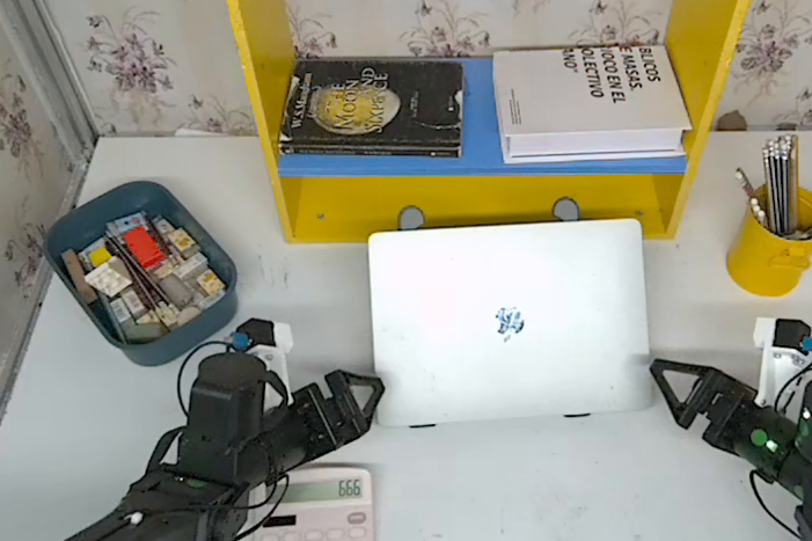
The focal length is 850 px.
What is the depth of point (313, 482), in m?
0.869
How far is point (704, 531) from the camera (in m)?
0.878
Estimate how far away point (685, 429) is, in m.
0.822
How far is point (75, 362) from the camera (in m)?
0.986
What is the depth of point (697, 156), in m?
0.996
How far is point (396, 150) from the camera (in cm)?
100.6
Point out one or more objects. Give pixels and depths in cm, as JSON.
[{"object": "white paperback book", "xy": [548, 104], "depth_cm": 101.1}, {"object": "black book gold emblem", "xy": [334, 107], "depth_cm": 104.2}, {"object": "teal bin of blocks", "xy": [141, 264], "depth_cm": 104.4}, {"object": "yellow pencil cup", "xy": [766, 262], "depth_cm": 100.1}]
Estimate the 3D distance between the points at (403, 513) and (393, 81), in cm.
51.2
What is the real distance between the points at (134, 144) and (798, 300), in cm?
94.3
